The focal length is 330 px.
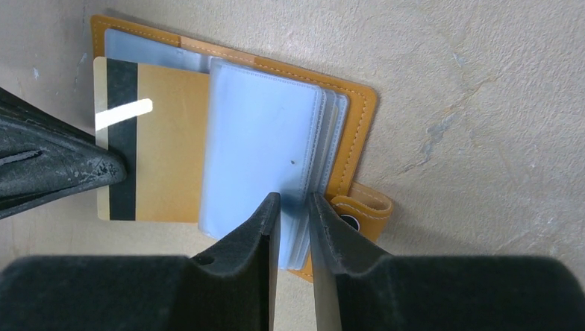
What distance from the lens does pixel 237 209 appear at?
164 mm

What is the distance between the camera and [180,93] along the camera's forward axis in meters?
0.153

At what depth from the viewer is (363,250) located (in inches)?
3.19

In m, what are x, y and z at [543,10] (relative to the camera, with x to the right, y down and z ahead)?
(0.082, -0.051, 0.103)

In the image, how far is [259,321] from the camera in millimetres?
80

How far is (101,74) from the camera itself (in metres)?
0.145

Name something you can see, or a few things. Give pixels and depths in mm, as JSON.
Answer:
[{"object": "gold-brown credit card", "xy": [166, 153], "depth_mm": 163}]

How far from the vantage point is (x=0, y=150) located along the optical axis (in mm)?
140

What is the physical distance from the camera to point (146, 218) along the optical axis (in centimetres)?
17.5

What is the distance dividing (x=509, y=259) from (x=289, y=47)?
0.127 meters

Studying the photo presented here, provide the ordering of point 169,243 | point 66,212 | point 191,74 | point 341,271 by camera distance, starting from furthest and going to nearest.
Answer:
point 66,212
point 169,243
point 191,74
point 341,271

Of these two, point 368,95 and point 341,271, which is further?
point 368,95

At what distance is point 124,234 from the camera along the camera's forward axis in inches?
9.25

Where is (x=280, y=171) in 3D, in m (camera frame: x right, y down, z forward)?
(-0.005, 0.003, 0.147)

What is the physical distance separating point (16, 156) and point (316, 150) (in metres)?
0.130

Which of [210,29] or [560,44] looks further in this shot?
[210,29]

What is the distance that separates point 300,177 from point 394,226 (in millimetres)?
48

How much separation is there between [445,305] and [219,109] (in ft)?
0.450
